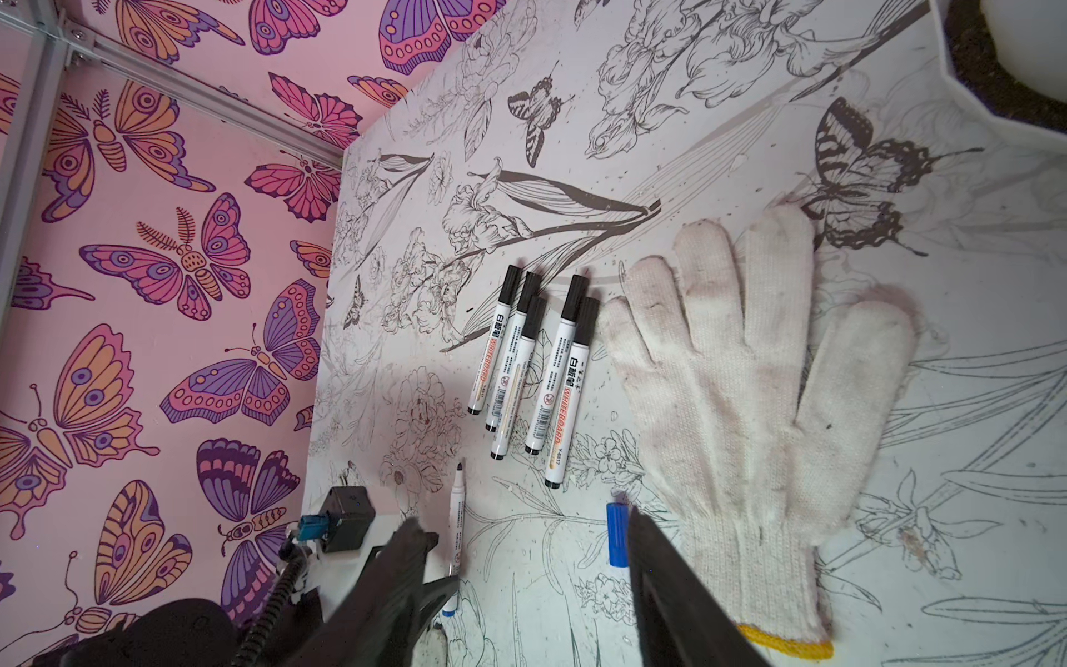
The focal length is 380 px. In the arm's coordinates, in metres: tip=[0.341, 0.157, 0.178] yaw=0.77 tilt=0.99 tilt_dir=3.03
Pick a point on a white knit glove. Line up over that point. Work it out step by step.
White knit glove: pixel (757, 464)
Spot straight below the gripper: (730, 479)
Error right in the picture ~ 0.014 m
Error up in the picture ~ 0.009 m
Picture right, in the arm's axes = (cos(yaw), sin(yaw)) = (cos(0.77), sin(0.77)) = (0.718, 0.696)
Picture up, in the arm's axes = (-sin(yaw), cos(yaw)) = (-0.696, 0.718)
Move = error right * picture right + error up * picture up = 0.014 * (0.718, 0.696) + 0.009 * (-0.696, 0.718) = (0.004, 0.016) m
New position = tip + move = (0.341, 0.157) + (0.004, 0.016) = (0.345, 0.173) m
Length of the move = sqrt(0.004**2 + 0.016**2) = 0.016 m
Lined up before the move (within 0.02 m)? 0.016 < 0.02, so yes
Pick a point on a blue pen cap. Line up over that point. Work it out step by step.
Blue pen cap: pixel (617, 508)
Spot straight below the gripper: (730, 479)
Error right in the picture ~ -0.070 m
Error up in the picture ~ -0.022 m
Picture right, in the arm's axes = (cos(yaw), sin(yaw)) = (cos(0.77), sin(0.77)) = (0.718, 0.696)
Picture up, in the arm's axes = (-sin(yaw), cos(yaw)) = (-0.696, 0.718)
Move = error right * picture right + error up * picture up = -0.070 * (0.718, 0.696) + (-0.022) * (-0.696, 0.718) = (-0.035, -0.065) m
New position = tip + move = (0.341, 0.157) + (-0.035, -0.065) = (0.306, 0.092) m
Length of the move = sqrt((-0.035)**2 + (-0.065)**2) = 0.074 m
Lined up before the move (within 0.02 m)? 0.074 >= 0.02, so no
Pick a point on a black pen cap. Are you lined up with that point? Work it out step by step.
Black pen cap: pixel (591, 307)
Spot straight below the gripper: (730, 479)
Error right in the picture ~ -0.082 m
Error up in the picture ~ 0.108 m
Picture right, in the arm's axes = (cos(yaw), sin(yaw)) = (cos(0.77), sin(0.77)) = (0.718, 0.696)
Picture up, in the arm's axes = (-sin(yaw), cos(yaw)) = (-0.696, 0.718)
Move = error right * picture right + error up * picture up = -0.082 * (0.718, 0.696) + 0.108 * (-0.696, 0.718) = (-0.134, 0.020) m
New position = tip + move = (0.341, 0.157) + (-0.134, 0.020) = (0.207, 0.177) m
Length of the move = sqrt((-0.134)**2 + 0.020**2) = 0.135 m
Lined up (within 0.02 m)? 0.135 >= 0.02, so no
